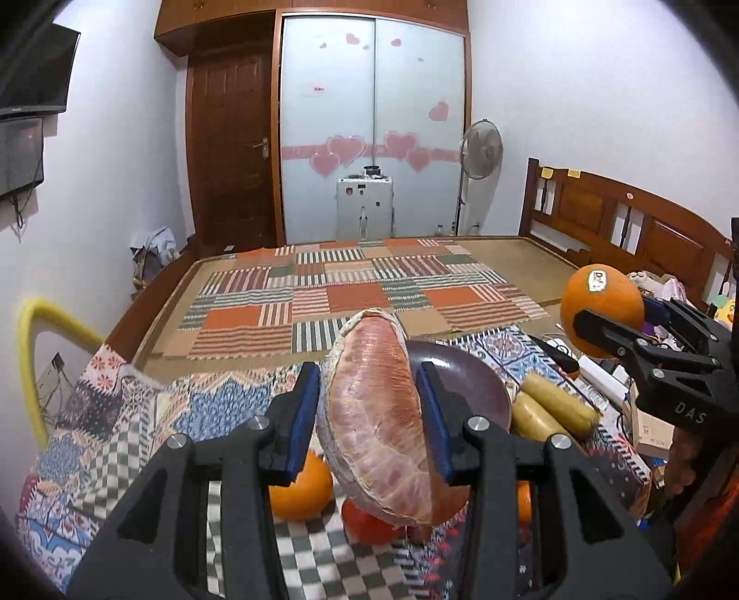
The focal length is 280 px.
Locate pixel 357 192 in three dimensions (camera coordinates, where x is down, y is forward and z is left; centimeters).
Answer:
(-65.7, 169.6, 8.0)

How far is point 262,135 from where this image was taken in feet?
6.99

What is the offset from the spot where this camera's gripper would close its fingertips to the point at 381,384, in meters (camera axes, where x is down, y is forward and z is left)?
(-0.001, -0.023, -0.004)

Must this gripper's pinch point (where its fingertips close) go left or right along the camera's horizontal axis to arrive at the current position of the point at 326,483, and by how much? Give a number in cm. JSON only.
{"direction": "left", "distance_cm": 3.2}

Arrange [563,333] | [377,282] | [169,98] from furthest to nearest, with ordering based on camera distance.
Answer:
[169,98]
[377,282]
[563,333]

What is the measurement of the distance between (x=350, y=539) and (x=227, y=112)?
9.465 feet

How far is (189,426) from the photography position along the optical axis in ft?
0.79

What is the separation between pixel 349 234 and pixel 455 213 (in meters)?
1.03

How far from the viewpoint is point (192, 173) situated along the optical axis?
2115 millimetres

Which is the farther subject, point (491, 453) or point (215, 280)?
point (215, 280)

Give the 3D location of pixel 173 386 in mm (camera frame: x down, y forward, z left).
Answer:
(117, 294, 259)

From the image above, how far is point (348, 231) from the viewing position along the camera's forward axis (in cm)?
182.2

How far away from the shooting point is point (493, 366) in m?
0.34

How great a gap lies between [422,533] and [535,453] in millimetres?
155

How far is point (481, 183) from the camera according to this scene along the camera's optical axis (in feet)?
6.30

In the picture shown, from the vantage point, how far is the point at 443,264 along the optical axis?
1131 mm

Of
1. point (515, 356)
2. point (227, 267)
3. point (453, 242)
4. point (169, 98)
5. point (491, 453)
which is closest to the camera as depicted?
point (491, 453)

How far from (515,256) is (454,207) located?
113.7cm

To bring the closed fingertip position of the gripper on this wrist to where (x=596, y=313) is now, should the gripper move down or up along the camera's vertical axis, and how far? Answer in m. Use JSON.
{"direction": "up", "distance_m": 0.026}

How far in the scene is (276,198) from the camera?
1893 millimetres

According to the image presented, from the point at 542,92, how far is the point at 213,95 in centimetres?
265.1

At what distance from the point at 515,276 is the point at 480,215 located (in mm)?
1202

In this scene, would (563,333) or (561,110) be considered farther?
(561,110)

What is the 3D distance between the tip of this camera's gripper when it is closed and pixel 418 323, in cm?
64.7

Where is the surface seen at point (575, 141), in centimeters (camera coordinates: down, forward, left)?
(-83.9, 104.5, -109.9)

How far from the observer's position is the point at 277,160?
1.75 meters

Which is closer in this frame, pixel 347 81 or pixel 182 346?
pixel 182 346
